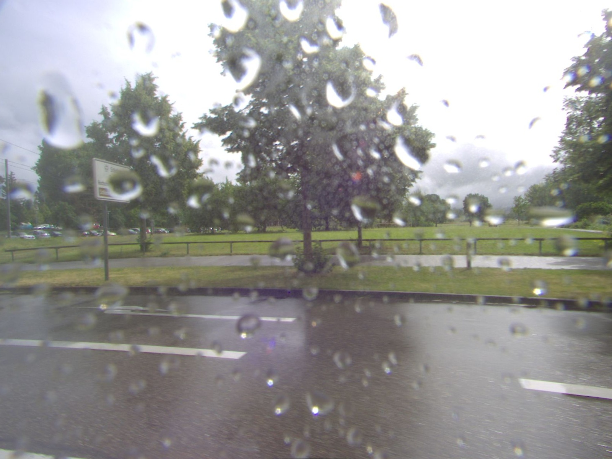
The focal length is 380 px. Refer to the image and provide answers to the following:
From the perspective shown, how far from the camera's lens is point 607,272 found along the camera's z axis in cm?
1045

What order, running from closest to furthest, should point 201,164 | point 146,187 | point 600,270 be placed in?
1. point 600,270
2. point 146,187
3. point 201,164

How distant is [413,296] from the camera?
316 inches

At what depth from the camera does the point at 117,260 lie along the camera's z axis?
17.2 metres

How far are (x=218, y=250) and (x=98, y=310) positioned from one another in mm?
13594

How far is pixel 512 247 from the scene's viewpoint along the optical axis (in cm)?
1726

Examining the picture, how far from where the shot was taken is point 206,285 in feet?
31.9

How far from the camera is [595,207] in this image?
5598 cm

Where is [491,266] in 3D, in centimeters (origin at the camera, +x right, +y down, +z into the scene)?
(620, 118, 1243)

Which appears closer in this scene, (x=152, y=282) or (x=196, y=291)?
(x=196, y=291)

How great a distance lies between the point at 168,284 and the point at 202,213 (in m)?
46.5

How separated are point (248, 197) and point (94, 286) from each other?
39.9 meters

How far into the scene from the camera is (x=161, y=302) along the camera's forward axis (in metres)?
7.99

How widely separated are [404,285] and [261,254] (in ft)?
32.7

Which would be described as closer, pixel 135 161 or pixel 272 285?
pixel 272 285

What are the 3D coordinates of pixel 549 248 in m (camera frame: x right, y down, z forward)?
(10.83, 0.78, 16.52)

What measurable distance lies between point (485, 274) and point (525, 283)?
151 centimetres

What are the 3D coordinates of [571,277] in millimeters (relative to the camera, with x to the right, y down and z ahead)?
(7215, 1245, 10086)

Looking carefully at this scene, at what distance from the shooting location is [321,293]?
342 inches

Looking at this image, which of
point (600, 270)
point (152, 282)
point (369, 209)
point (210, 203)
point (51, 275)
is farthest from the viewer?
point (210, 203)

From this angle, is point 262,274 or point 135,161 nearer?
point 262,274

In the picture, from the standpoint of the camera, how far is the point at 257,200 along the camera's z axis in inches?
2041

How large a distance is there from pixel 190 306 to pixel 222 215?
162 feet
